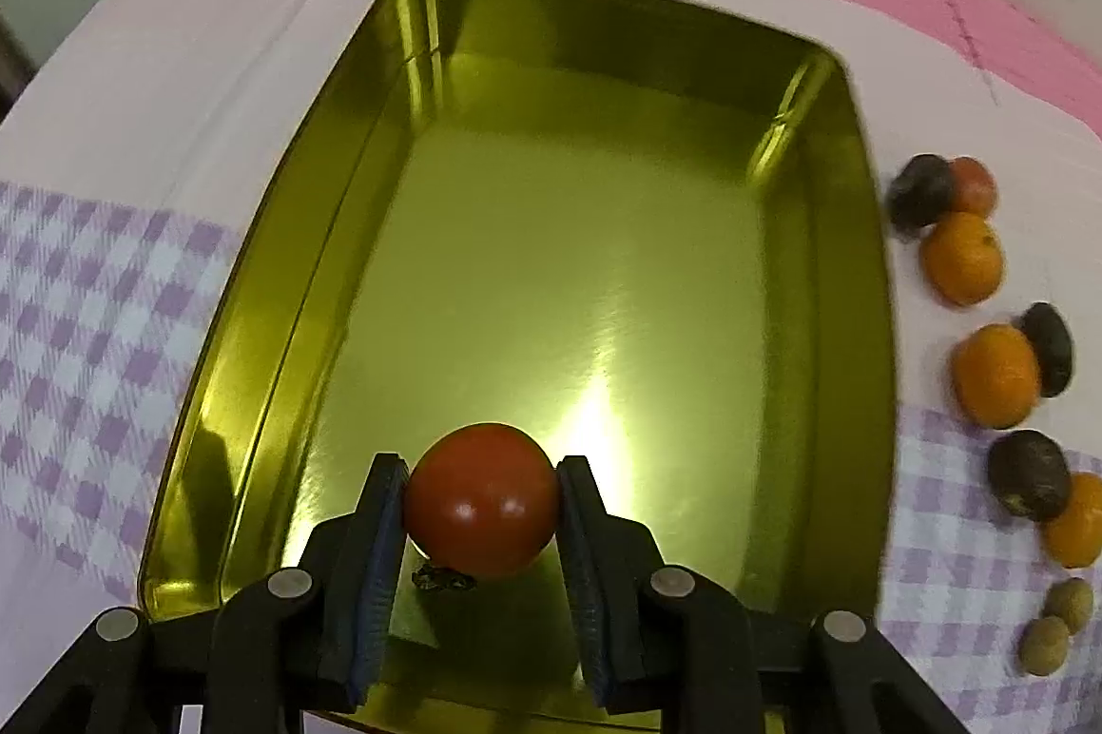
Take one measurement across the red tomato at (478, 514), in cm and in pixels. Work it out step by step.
Actual span ~ 3.1 cm
Endpoints: (460, 572), (507, 426)
Span in the image = sqrt((507 - 460)**2 + (572 - 426)**2) = 153 px
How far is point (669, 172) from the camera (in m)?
0.21
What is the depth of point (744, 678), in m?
0.06
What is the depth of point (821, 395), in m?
0.17
